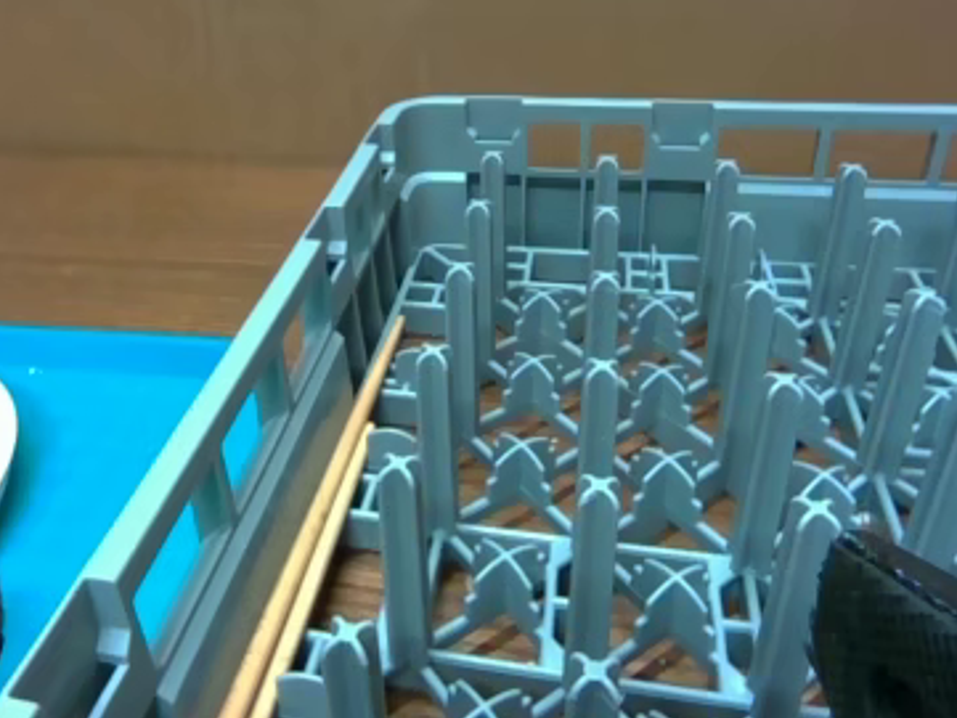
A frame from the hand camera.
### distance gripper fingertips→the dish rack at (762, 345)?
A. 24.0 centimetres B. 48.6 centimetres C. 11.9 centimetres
A.

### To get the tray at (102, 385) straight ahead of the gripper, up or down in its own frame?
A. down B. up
A.

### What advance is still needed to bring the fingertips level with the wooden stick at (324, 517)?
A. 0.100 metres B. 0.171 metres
B.

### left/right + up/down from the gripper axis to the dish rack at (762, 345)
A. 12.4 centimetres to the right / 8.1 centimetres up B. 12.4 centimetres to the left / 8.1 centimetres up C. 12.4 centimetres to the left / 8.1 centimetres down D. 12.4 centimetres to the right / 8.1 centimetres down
D.

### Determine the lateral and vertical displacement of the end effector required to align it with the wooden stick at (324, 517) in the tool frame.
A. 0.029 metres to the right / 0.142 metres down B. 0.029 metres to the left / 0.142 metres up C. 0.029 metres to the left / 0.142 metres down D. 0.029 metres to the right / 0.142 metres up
C.

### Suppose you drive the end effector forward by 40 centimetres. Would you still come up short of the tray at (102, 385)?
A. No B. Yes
A.

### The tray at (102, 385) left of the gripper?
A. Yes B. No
A.

